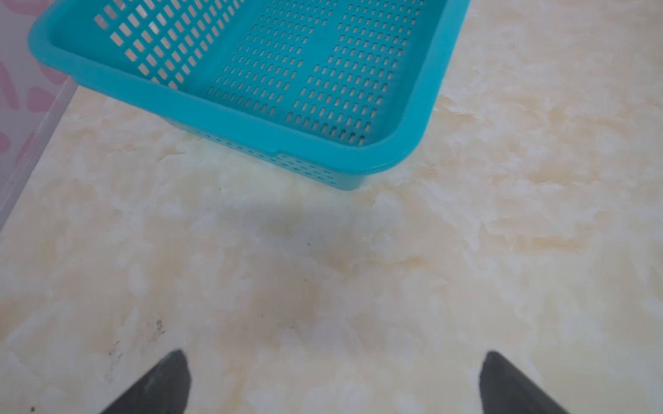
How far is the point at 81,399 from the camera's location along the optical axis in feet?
0.683

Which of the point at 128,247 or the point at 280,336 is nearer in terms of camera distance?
the point at 280,336

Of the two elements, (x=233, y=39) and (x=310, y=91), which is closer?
(x=310, y=91)

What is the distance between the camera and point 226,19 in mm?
313

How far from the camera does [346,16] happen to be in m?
0.325

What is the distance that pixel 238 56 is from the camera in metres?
0.313

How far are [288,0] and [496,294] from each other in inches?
13.69

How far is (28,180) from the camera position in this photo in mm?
281

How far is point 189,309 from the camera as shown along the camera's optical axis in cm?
22.5

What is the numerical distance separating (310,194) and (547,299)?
18.3 centimetres

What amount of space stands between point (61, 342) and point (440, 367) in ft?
0.873

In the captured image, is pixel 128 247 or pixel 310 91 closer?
pixel 128 247

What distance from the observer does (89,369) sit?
0.215 metres

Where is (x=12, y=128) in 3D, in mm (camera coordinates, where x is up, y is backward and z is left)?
(83, -336, 357)

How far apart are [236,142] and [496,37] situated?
11.45 inches

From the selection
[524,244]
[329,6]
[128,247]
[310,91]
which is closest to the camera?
[524,244]

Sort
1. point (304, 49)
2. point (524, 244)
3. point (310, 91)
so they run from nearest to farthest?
point (524, 244) → point (310, 91) → point (304, 49)

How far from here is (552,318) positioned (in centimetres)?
20.3

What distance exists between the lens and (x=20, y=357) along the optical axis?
0.222 meters

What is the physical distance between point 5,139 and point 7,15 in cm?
12.6

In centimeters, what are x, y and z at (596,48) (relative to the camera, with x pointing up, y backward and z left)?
(14.2, -28.4, -25.4)

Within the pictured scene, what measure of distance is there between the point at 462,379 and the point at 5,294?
0.343 m

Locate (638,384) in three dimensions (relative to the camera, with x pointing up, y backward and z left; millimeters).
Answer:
(-100, -186, -186)
